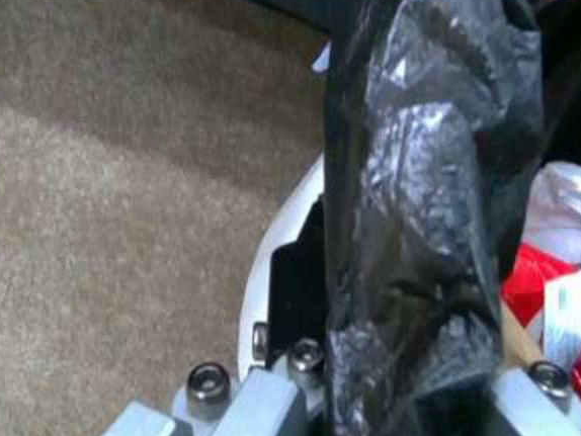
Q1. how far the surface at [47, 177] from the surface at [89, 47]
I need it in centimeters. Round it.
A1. about 10 cm

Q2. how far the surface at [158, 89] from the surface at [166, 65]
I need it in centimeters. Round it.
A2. about 2 cm

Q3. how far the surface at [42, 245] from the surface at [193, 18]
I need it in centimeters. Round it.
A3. about 21 cm

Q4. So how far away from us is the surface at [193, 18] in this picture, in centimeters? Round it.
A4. about 48 cm

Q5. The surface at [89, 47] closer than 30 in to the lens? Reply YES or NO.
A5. YES

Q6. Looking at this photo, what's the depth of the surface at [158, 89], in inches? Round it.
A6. about 17 in

